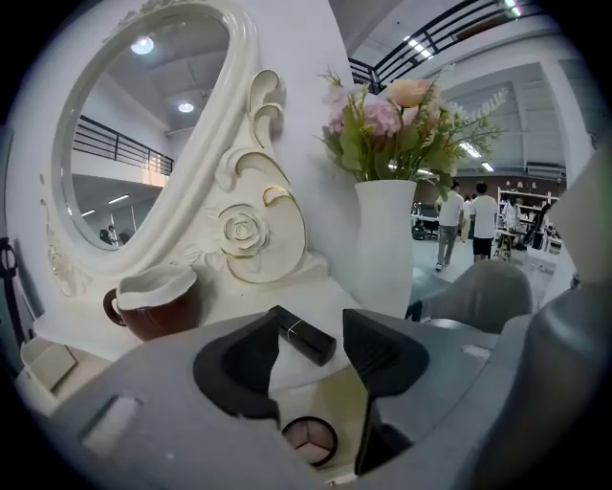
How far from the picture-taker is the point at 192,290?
12.5 cm

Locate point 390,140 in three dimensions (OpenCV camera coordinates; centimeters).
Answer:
(9.1, -11.2, 12.8)

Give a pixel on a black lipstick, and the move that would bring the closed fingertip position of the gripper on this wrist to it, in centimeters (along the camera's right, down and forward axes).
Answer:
[308, 338], offset (-0.8, 2.6, -0.5)

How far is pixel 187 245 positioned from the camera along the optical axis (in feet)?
0.533

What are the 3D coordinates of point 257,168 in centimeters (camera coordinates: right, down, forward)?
(-6.6, -9.4, 16.9)

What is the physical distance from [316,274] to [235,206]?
15.1 cm

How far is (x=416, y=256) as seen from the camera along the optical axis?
113.46 inches

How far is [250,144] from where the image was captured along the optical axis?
0.157 m

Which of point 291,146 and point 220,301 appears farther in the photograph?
point 291,146

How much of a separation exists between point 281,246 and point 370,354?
165 mm

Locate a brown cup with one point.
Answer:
[154, 301]

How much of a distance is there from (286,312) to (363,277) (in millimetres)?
107

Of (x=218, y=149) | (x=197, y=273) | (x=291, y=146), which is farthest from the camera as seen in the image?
(x=291, y=146)

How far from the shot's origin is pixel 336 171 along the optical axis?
9.55 inches

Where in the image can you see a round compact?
(308,439)

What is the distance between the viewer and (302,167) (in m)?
0.224

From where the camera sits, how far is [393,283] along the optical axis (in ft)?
0.545

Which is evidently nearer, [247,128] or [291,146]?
[247,128]

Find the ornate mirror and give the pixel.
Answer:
[144, 135]

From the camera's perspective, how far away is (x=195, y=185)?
138 mm

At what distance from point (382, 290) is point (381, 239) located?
0.214 feet
